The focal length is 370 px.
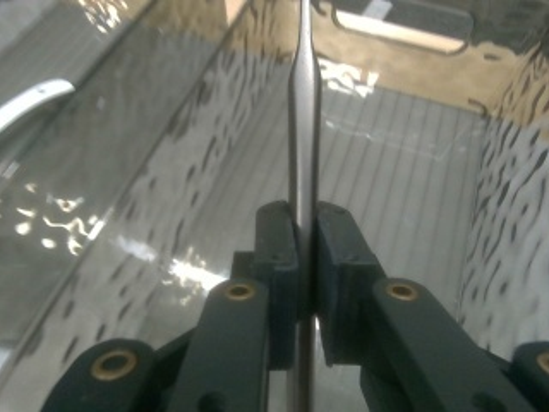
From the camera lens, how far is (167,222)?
0.179 meters

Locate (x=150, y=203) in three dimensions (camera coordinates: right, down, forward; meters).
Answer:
(-0.053, -0.001, 0.157)

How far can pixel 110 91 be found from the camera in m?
0.181

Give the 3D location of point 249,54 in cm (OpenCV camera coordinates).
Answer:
(-1.4, -8.7, 21.4)

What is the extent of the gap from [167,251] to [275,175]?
0.079 metres

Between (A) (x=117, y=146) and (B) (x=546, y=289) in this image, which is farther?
(A) (x=117, y=146)

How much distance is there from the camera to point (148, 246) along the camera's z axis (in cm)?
16.9

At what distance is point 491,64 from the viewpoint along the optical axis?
230 millimetres

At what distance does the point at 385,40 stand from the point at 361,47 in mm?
17

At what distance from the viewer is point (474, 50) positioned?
0.746ft

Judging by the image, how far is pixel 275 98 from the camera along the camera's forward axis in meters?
0.256

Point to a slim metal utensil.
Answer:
(302, 110)

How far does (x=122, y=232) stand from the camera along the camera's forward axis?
0.472 feet

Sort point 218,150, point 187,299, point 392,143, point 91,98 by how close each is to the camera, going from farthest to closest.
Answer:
point 392,143, point 218,150, point 187,299, point 91,98

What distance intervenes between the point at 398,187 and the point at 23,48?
0.952 ft

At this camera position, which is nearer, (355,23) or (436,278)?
(436,278)

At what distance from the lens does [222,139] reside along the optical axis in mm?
214

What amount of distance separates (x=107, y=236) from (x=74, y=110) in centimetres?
6.6
